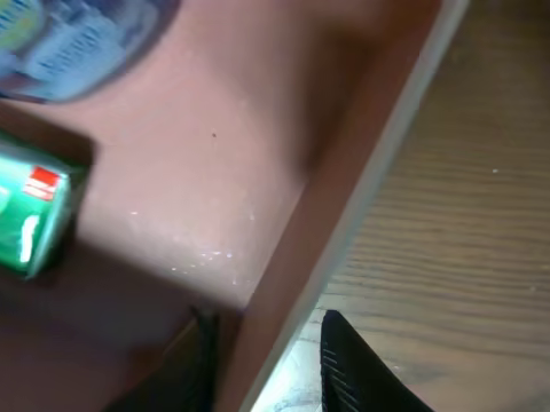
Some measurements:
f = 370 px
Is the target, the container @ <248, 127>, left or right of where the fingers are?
left
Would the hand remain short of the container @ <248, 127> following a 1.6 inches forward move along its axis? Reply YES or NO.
YES
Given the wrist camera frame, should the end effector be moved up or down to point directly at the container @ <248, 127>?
up
